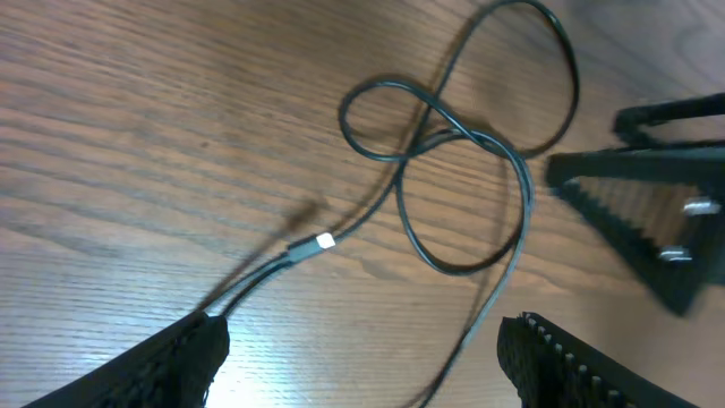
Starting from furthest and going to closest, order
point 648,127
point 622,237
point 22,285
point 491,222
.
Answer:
point 491,222 → point 648,127 → point 22,285 → point 622,237

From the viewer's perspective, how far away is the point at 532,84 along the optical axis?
301 mm

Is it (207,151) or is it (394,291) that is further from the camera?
(394,291)

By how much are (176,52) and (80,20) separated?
45 millimetres

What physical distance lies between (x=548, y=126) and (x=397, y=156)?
14.7 cm

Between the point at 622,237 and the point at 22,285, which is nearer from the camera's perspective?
the point at 622,237

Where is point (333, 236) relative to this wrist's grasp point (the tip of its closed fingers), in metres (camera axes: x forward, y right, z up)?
(0.154, -0.021, 0.012)

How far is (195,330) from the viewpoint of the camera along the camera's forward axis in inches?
3.49

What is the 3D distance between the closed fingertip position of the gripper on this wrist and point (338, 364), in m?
0.183

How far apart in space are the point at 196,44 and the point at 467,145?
195mm

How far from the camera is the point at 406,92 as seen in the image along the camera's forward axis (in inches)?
10.23

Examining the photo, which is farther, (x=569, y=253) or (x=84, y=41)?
(x=569, y=253)

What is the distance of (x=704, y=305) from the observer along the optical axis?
0.416m

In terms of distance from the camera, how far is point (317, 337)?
251 mm

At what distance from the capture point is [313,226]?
24.4 centimetres

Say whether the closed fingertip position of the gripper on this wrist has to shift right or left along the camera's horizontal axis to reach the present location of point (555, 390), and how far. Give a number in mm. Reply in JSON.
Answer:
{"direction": "right", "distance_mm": 43}

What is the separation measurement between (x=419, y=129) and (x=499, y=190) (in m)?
0.086

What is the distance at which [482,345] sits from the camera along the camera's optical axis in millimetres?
304

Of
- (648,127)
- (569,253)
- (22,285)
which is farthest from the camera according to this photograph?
(569,253)

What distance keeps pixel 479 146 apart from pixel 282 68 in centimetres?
15.7

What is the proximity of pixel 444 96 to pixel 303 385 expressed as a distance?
22.8 centimetres

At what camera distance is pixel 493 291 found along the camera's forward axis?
0.995 ft

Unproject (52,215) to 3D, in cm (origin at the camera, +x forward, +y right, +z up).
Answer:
(19.2, -16.5, -0.6)

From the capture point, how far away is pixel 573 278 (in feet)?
1.103

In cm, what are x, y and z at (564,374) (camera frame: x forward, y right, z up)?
(7.5, 4.1, -3.5)

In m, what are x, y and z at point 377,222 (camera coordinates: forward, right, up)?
(0.260, 0.009, -0.013)

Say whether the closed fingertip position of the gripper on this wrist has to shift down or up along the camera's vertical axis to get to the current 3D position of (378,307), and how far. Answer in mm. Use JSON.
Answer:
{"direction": "down", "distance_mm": 41}
